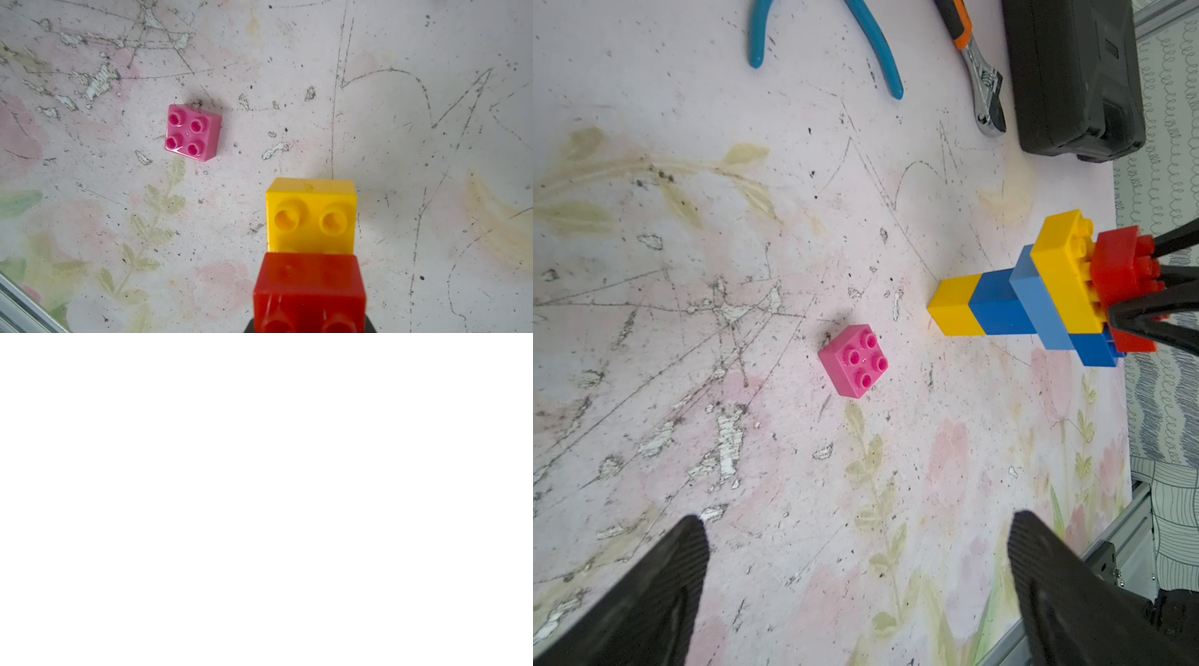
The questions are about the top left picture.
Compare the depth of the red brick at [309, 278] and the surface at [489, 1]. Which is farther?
That's the surface at [489, 1].
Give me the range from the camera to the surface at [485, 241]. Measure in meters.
0.180 m or so.
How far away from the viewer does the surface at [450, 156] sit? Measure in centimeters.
I'd say 17.5 cm.
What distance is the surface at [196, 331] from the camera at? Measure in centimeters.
The depth is 26.2 cm.
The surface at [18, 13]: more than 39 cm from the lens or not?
no
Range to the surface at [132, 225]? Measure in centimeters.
Depth: 25.1 cm.
